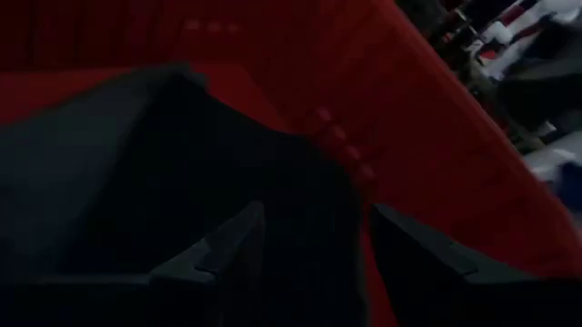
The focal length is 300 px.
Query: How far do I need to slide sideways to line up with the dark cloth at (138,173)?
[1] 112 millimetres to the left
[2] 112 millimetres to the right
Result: 1
